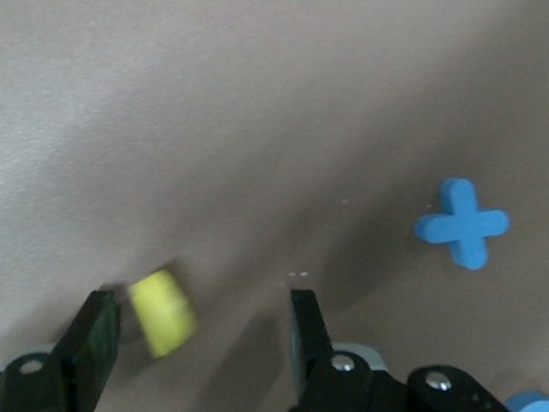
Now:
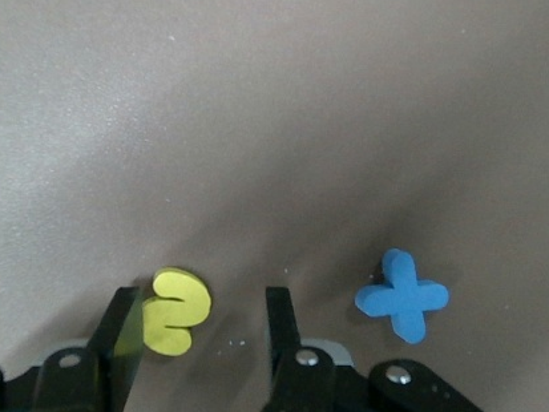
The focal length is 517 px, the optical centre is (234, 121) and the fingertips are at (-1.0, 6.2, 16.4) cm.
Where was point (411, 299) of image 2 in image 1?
[472, 225]
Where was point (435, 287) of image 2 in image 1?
[495, 213]
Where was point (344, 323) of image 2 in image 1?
[404, 253]
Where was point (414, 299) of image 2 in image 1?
[474, 225]
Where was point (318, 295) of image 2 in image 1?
[368, 236]
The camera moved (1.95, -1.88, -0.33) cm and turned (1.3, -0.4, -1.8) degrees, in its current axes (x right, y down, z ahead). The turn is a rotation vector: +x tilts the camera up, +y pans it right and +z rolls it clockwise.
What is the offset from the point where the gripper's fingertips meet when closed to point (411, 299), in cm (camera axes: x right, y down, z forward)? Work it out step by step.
Match in image 1: (472, 225)
Lens distortion: small
Corrected for the turn = (472, 225) rotated by (-1.3, 0.4, 1.8) degrees = (474, 245)
Disparity in x = 474 - 411 = 63 px
Pixels from centre = 474 - 234 = 240 px
Depth = (focal length * move right - pixels from centre * move ahead) / disparity = (517 * 1.95 - 240 * (-0.33)) / 63 = (1008.15 - (-79.2)) / 63 = 1087.35 / 63 = 17.3 cm
Right of the camera = (x - centre x) * depth / focal length = (411 - 234) * 17.3 / 517 = 5.9 cm
Down from the camera = (y - centre y) * depth / focal length = (299 - 121) * 17.3 / 517 = 6.0 cm
Offset = (right, down, depth) - fingertips = (5.9, 6.0, 17.3) - (-1.0, 6.2, 16.4) = (6.9, -0.2, 0.9) cm
Would closing now pinch that exact spot? no
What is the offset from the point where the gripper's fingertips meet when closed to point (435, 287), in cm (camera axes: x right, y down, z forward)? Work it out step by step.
Match in image 1: (495, 213)
Lens distortion: small
Corrected for the turn = (495, 213) rotated by (-1.3, 0.4, 1.8) degrees = (498, 234)
Disparity in x = 498 - 435 = 63 px
Pixels from centre = 498 - 234 = 264 px
Depth = (focal length * move right - pixels from centre * move ahead) / disparity = (517 * 1.95 - 264 * (-0.33)) / 63 = (1008.15 - (-87.12)) / 63 = 1095.27 / 63 = 17.4 cm
Right of the camera = (x - centre x) * depth / focal length = (435 - 234) * 17.4 / 517 = 6.8 cm
Down from the camera = (y - centre y) * depth / focal length = (287 - 121) * 17.4 / 517 = 5.6 cm
Offset = (right, down, depth) - fingertips = (6.8, 5.6, 17.4) - (-1.0, 6.2, 16.4) = (7.8, -0.6, 1.0) cm
Would closing now pinch that exact spot? no
